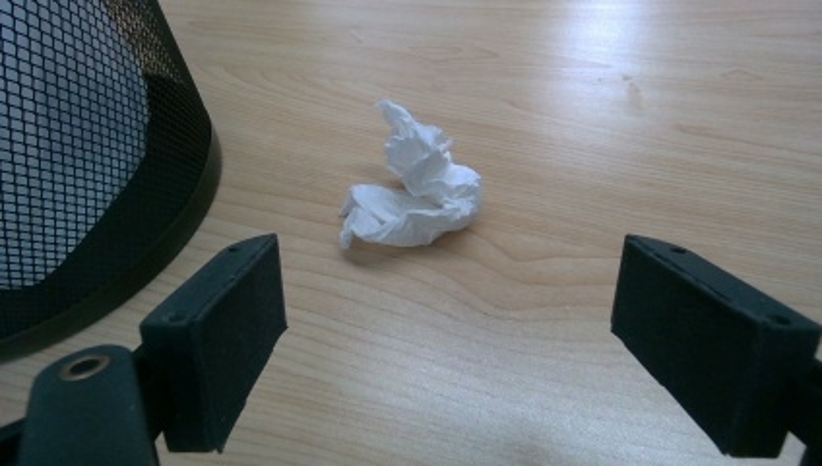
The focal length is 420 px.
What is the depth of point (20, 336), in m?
0.164
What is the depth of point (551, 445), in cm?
13.8
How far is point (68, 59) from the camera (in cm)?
17.1
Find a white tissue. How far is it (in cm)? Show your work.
Pixel: (394, 218)
Opposite edges: (398, 245), (437, 129)
Size in pixels = √((437 - 398)² + (245 - 129)²) = 122 px
Real size ≈ 5.2 cm
Depth = focal length × real size / size in pixels = 420 × 5.2 / 122 = 17.9 cm
